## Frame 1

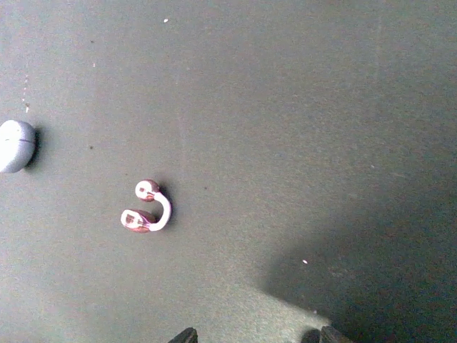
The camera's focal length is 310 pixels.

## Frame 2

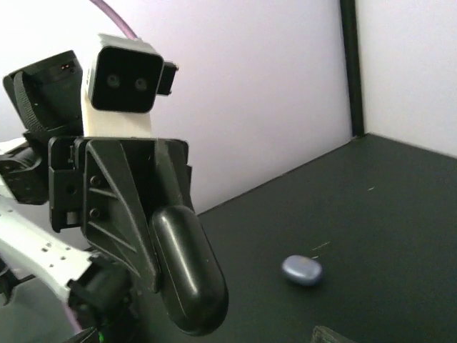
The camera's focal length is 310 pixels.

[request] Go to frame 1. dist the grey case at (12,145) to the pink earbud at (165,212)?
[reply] 22.4 cm
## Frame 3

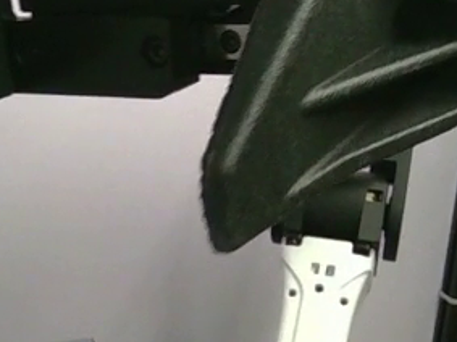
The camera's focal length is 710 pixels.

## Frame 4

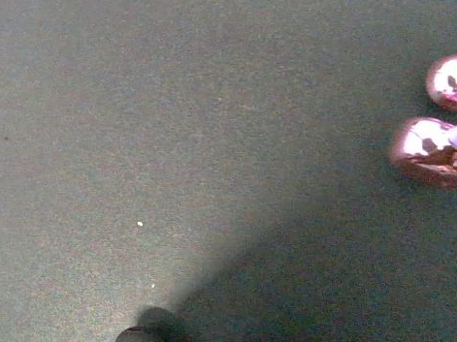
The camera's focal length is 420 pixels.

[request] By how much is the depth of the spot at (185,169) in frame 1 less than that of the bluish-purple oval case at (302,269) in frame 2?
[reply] 34.1 cm
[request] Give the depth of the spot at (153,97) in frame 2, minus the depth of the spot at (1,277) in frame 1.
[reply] -16.9 cm
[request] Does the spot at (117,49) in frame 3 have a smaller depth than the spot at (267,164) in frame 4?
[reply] Nope
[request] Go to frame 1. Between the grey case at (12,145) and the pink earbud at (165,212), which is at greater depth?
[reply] The grey case
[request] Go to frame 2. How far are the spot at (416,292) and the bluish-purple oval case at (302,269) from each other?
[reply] 15.3 cm
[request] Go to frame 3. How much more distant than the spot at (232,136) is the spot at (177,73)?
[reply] 8.6 cm
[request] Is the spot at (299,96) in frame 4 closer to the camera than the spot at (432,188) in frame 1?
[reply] Nope
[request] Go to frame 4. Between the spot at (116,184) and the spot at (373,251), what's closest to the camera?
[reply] The spot at (373,251)
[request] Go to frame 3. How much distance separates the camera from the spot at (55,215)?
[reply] 67.9 cm
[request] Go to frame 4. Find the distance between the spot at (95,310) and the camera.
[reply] 12.8 cm
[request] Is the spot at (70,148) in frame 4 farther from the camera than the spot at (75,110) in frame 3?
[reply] Nope
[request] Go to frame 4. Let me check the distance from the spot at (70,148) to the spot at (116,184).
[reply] 2.1 cm
